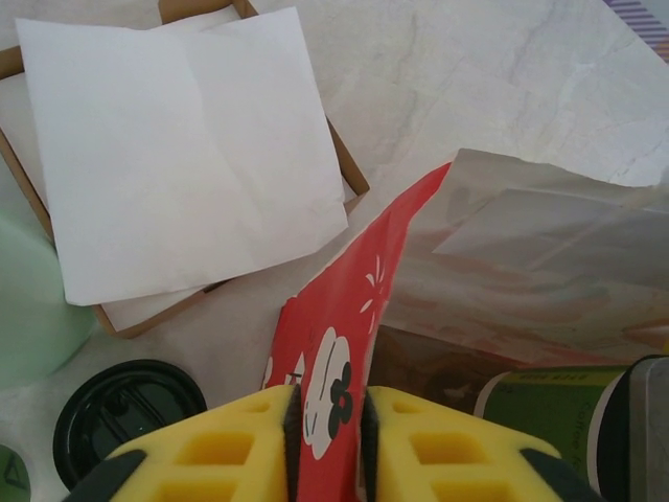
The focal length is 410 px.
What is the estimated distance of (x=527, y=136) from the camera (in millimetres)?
434

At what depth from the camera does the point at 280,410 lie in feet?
0.251

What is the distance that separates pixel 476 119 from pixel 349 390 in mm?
406

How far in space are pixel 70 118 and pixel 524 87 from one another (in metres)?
0.438

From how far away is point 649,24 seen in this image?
56.1 centimetres

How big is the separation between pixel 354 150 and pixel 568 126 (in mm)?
255

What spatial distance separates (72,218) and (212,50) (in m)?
0.166

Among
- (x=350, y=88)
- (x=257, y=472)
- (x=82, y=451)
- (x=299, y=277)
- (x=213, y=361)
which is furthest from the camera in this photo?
(x=350, y=88)

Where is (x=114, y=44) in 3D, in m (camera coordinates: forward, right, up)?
(0.296, -0.156, 0.152)

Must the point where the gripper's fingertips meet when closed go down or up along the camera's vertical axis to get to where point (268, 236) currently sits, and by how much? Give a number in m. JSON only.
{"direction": "up", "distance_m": 0.046}

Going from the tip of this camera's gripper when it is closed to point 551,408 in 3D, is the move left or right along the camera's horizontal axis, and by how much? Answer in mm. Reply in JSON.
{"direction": "right", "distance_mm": 98}

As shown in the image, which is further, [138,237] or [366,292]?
[138,237]

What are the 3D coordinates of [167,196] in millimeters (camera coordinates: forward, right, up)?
(288, -113, 40)

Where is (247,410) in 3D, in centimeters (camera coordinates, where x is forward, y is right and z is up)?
(7.7, -1.5, -3.0)

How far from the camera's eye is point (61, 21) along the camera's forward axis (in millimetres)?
347

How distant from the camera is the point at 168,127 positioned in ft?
0.984

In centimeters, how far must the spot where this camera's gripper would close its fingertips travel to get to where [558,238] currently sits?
8.8

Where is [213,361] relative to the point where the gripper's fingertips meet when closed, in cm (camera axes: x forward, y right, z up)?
(21.8, -8.8, -4.8)

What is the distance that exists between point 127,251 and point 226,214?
70 millimetres

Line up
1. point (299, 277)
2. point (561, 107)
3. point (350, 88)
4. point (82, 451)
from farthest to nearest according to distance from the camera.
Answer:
point (561, 107) → point (350, 88) → point (299, 277) → point (82, 451)

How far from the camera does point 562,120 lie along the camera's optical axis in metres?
0.452

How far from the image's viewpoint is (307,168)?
0.297m

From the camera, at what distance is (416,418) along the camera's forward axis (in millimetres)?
73

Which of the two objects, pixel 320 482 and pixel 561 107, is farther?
pixel 561 107

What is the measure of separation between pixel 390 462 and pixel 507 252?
9.9cm

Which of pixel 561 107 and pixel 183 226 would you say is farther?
pixel 561 107

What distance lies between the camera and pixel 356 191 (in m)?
0.314
